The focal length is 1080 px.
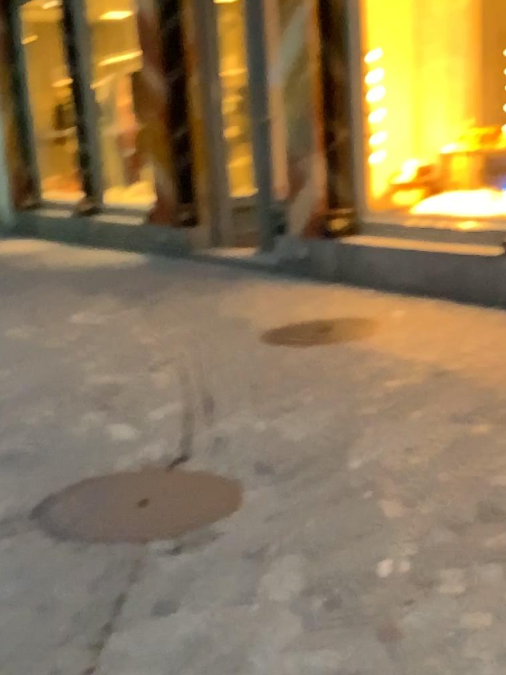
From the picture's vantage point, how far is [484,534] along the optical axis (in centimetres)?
317

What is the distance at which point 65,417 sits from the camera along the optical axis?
479cm

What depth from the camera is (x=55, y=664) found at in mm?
2597

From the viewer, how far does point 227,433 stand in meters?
4.45

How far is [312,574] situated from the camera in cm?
301

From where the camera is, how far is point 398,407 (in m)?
4.54

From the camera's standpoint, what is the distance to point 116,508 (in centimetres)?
368
